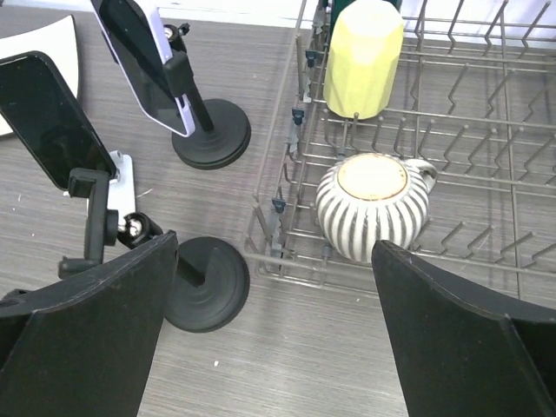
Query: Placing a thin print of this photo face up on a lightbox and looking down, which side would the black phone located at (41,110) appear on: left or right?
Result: left
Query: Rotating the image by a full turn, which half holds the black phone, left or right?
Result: left
